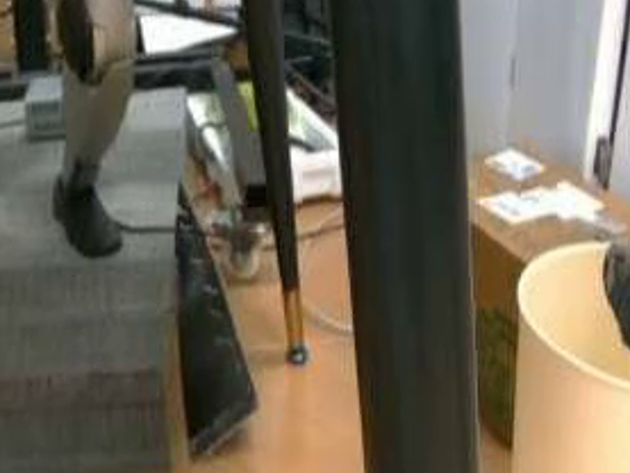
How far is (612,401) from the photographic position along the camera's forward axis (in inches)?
24.89

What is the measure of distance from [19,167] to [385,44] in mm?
1232

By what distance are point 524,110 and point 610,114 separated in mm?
239

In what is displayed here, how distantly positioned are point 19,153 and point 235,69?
705 millimetres

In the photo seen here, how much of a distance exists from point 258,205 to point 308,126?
0.429 m

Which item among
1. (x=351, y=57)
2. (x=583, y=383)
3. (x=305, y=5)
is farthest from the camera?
(x=305, y=5)

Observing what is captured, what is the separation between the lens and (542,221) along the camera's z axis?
966 millimetres

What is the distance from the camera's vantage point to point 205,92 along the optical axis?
180.7cm

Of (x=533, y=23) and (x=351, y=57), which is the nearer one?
(x=351, y=57)

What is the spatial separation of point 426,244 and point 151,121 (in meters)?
1.327

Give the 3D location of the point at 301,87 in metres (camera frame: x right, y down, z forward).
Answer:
(-0.040, -0.283, 1.869)

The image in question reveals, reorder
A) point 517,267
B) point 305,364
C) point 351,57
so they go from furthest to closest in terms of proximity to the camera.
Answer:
point 305,364 > point 517,267 > point 351,57

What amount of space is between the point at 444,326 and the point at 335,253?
104.6 centimetres

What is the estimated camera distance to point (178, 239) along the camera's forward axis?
1162 millimetres

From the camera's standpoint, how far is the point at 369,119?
26.8cm

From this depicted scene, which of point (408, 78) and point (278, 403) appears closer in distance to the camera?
point (408, 78)

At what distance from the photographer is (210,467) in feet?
3.010

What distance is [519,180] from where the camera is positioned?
105.9 cm

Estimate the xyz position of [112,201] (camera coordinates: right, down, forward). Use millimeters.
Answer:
(-348, -46, 1223)

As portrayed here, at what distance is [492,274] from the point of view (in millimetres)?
941

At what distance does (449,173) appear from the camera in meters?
0.285

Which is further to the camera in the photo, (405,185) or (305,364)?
(305,364)

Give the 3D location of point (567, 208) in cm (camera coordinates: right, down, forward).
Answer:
(31.8, -2.8, 99.8)
